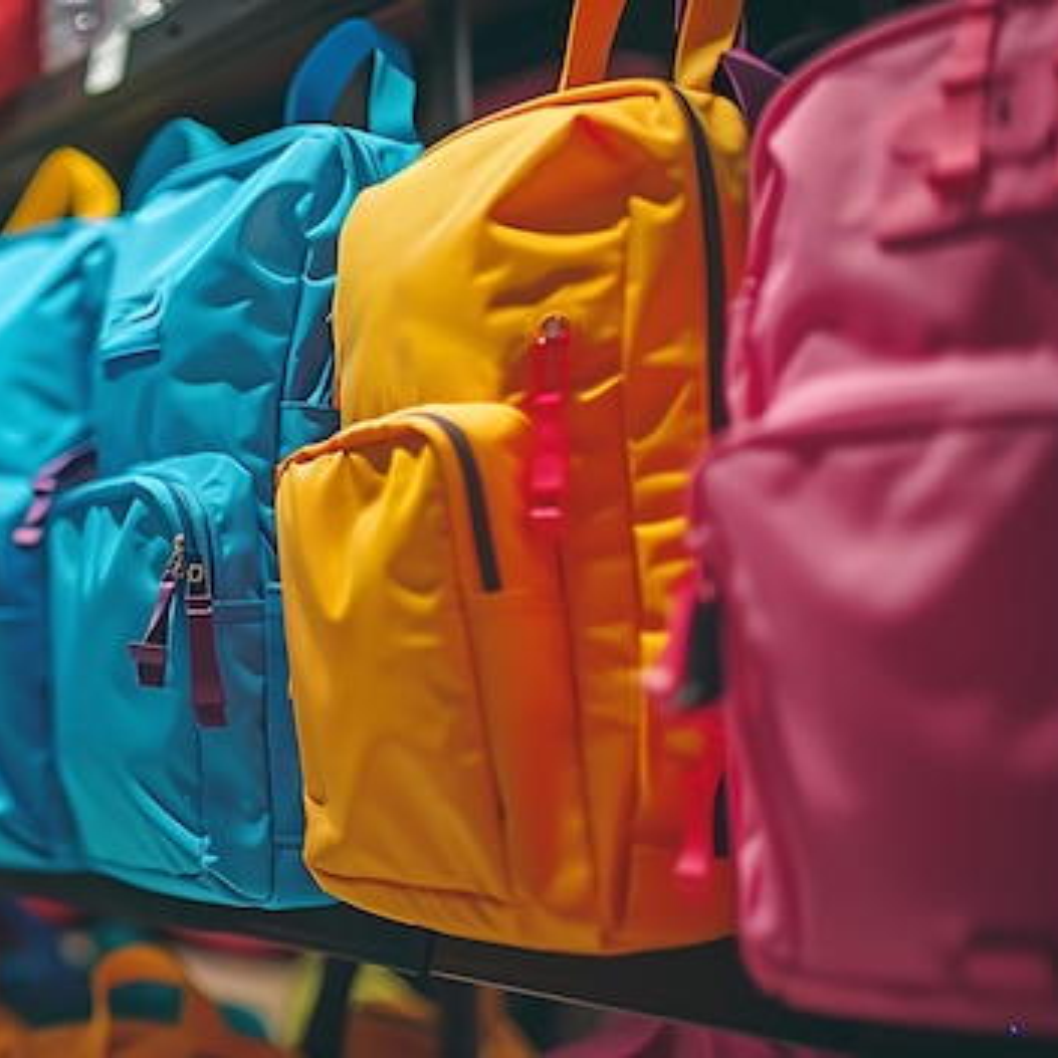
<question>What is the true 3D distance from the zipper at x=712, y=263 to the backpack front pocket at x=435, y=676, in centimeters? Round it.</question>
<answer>21</answer>
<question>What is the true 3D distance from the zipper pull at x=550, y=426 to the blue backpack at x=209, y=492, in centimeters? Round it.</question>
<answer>27</answer>
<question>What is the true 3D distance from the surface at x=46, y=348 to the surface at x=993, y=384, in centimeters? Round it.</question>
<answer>79</answer>
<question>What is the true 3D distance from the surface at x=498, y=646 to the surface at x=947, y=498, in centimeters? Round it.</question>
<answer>26</answer>
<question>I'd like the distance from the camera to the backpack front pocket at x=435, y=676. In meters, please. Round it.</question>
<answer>1.29</answer>
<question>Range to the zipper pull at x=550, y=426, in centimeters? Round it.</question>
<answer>128</answer>
